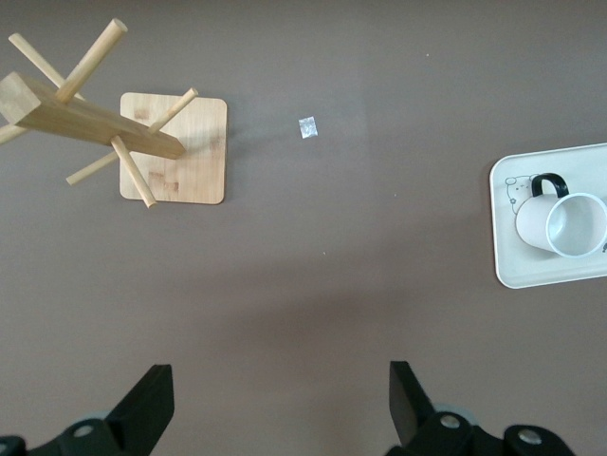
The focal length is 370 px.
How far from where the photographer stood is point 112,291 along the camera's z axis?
23.27 inches

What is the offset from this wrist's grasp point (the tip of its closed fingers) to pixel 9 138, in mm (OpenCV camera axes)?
(-205, -130, 100)

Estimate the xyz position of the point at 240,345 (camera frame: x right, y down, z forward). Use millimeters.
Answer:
(-110, 188, 610)

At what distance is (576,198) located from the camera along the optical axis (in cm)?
53.4

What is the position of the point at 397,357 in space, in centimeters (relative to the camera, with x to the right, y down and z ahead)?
(15.5, 21.3, 62.3)

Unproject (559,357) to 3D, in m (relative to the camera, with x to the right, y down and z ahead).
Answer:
(0.440, 0.218, 0.634)

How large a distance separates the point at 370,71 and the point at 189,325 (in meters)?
0.50

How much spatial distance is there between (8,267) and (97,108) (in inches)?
16.62

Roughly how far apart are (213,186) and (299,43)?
254mm

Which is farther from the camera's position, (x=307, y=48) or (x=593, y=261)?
(x=593, y=261)

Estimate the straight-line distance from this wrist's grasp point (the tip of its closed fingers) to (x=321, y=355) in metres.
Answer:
0.48

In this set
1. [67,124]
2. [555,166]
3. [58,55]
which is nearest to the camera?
[67,124]

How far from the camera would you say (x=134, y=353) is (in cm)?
60.5

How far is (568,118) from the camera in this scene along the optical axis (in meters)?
0.58

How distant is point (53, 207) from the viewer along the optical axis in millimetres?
571

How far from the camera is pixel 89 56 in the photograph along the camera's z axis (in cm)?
24.7

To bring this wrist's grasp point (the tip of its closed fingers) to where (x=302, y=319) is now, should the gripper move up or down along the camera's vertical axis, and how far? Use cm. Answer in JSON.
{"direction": "down", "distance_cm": 8.2}

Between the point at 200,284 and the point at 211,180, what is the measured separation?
168 millimetres

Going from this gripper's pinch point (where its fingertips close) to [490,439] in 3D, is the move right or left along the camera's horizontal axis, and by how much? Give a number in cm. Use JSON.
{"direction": "right", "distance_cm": 6.3}

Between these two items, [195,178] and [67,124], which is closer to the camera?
[67,124]

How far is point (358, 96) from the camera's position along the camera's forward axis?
22.35 inches

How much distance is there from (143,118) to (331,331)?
1.466ft

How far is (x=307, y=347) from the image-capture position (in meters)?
0.61

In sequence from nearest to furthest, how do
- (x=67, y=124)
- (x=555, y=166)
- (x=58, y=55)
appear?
(x=67, y=124), (x=58, y=55), (x=555, y=166)

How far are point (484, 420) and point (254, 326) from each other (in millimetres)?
439

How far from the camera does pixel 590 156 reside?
59.3 cm

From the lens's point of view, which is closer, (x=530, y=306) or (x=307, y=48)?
(x=307, y=48)
